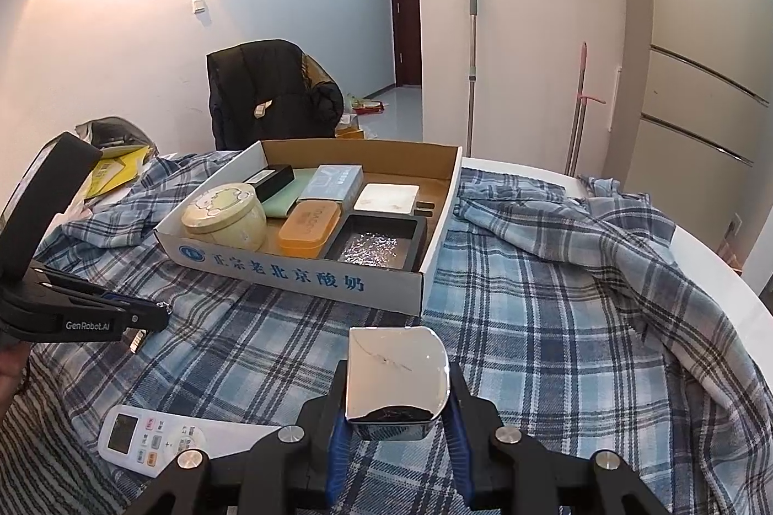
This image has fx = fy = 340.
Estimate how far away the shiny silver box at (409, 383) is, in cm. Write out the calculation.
Actual span ≈ 3.0 cm
Edge pixels: (345, 383), (450, 383)
Span in pixels = 450 − 345 = 105 px
Depth = focal length × actual span / span in pixels = 340 × 3.0 / 105 = 9.7 cm
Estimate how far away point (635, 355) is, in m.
0.177
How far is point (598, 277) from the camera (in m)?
0.218
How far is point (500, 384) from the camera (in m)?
0.178
